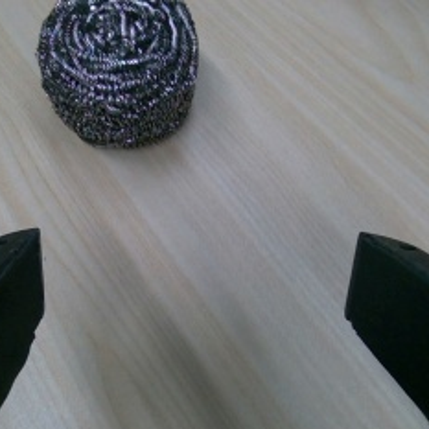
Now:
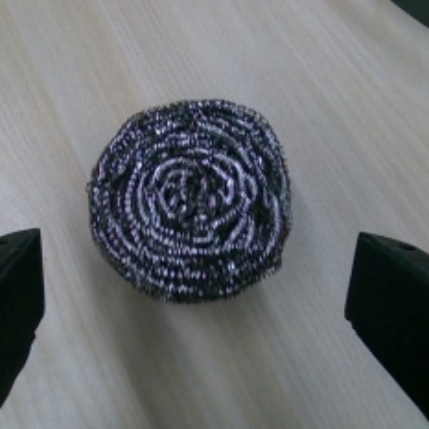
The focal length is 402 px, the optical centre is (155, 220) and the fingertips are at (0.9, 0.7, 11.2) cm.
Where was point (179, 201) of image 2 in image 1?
[106, 31]
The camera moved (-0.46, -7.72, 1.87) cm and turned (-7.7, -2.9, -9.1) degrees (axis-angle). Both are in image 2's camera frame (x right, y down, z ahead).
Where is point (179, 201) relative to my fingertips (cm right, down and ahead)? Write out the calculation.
Same point in image 1: (106, 31)
Lens distortion: small
Corrected for the turn = (106, 31) rotated by (7.7, 2.9, 9.1) degrees = (161, -43)
Shift in y = -43 − 201 = -244 px
Pixels from centre = -43 − 220 = -263 px
Depth = (focal length × move down − pixels from centre × move ahead) / shift = (402 × (-7.72) − (-263) × 1.87) / (-244) = (-3103.44 − (-491.81)) / (-244) = -2611.63 / (-244) = 10.7 cm
Right of the camera = (x − centre x) × depth / focal length = (179 − 155) × 10.7 / 402 = 0.6 cm
Down from the camera = (y − centre y) × depth / focal length = (201 − 220) × 10.7 / 402 = -0.5 cm
Offset = (right, down, depth) − fingertips = (0.6, -0.5, 10.7) − (0.9, 0.7, 11.2) = (-0.3, -1.2, -0.5) cm
Would the fingertips close on that exact spot? maybe
